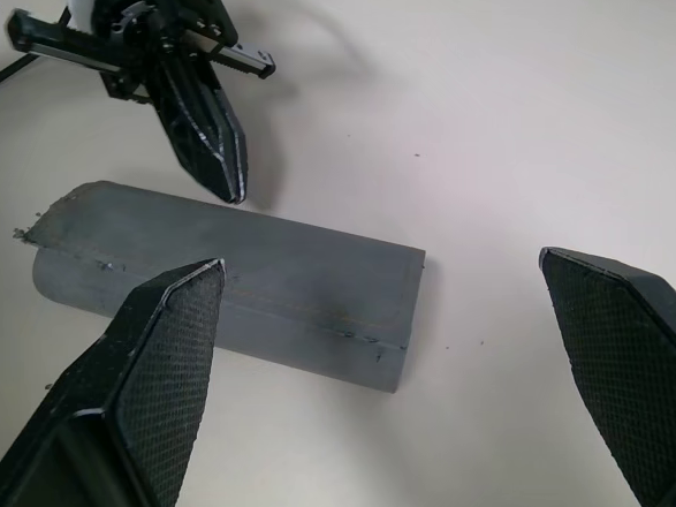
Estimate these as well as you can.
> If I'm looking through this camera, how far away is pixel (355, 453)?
~16.9 centimetres.
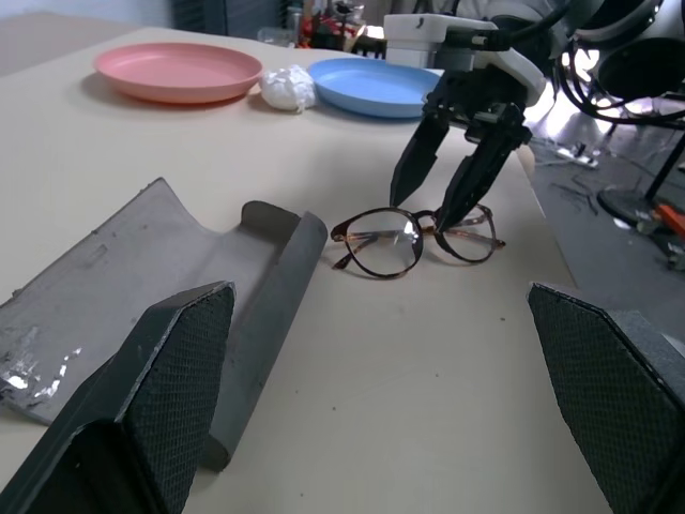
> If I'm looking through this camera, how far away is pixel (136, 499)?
~6.1 centimetres.
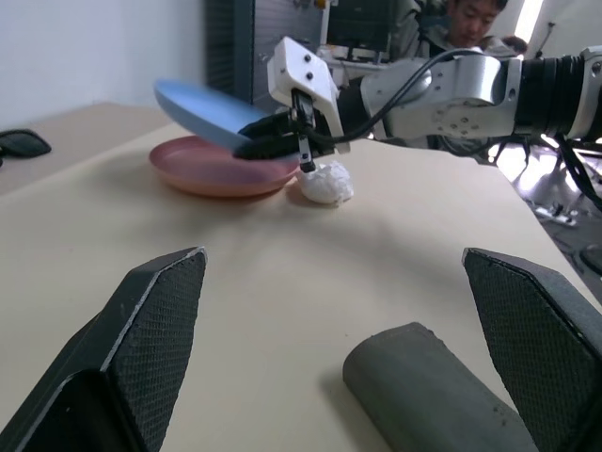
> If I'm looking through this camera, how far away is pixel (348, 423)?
~20.4 centimetres.
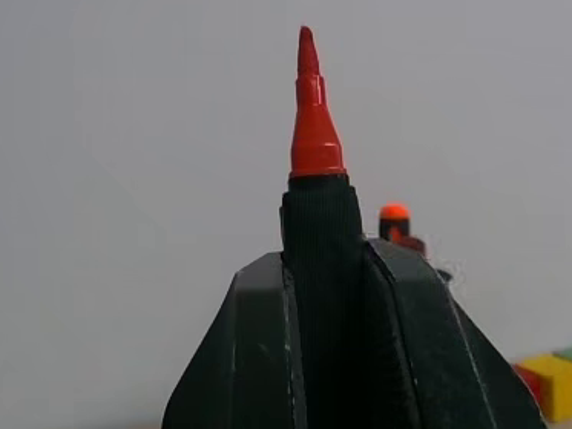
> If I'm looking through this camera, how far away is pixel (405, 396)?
~6.4 centimetres.
